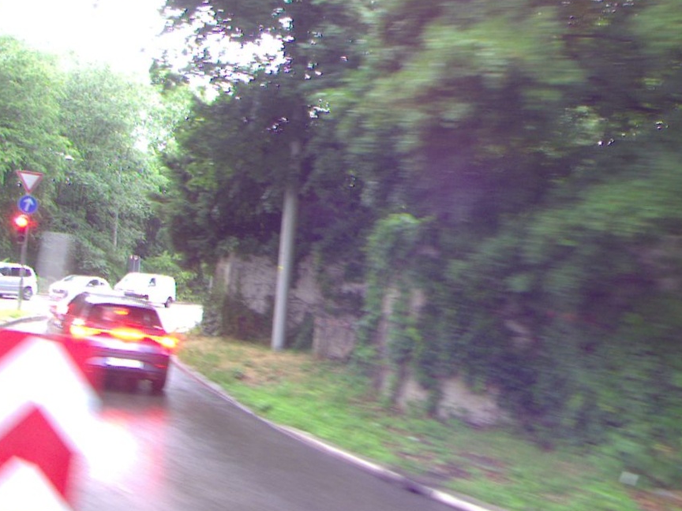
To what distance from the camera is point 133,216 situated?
261ft

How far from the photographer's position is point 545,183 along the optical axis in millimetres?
10173

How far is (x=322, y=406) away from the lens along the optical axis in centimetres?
1257

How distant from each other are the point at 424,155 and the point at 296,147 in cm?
1241

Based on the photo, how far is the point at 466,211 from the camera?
8.97 meters

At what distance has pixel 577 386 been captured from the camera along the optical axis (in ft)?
29.2

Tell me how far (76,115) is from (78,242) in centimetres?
1010

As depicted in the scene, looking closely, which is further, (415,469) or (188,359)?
(188,359)

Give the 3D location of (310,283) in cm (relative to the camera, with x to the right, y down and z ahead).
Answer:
(-85, 81, 2315)

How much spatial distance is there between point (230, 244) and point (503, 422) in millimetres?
14396

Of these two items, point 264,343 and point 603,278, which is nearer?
point 603,278

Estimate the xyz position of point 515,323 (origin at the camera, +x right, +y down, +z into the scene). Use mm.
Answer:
(2667, 986, 11585)

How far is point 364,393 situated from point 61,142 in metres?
49.6

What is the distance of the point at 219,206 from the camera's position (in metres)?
23.8

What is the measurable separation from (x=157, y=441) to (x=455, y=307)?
4.91 meters

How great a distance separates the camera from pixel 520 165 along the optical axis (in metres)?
9.09

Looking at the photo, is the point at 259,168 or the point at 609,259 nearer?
the point at 609,259

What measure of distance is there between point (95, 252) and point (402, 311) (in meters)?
56.0

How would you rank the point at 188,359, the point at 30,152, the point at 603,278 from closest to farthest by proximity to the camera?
the point at 603,278 → the point at 188,359 → the point at 30,152

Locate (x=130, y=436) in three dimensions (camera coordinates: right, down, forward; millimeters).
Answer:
(-2363, 1987, 8990)

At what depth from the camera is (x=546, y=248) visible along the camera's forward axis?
7771mm

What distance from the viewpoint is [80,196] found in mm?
77008

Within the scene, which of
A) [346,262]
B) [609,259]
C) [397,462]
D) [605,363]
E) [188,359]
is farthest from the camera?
[346,262]
